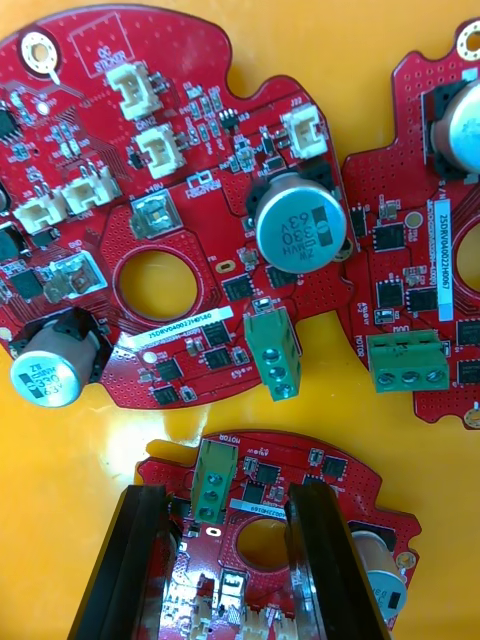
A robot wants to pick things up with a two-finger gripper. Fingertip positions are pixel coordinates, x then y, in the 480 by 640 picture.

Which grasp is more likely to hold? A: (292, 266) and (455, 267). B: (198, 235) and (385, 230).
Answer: B

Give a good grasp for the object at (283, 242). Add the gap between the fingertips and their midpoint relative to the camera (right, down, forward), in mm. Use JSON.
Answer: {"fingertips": [[196, 191], [389, 175]], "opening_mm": 38, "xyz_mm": [12, -25, 77]}

